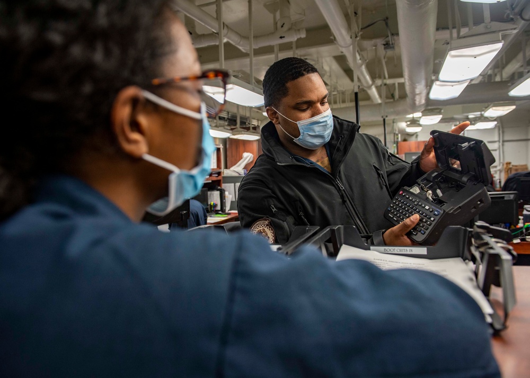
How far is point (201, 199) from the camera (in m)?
4.590
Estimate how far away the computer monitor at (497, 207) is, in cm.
172.0
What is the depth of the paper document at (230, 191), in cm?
512.1
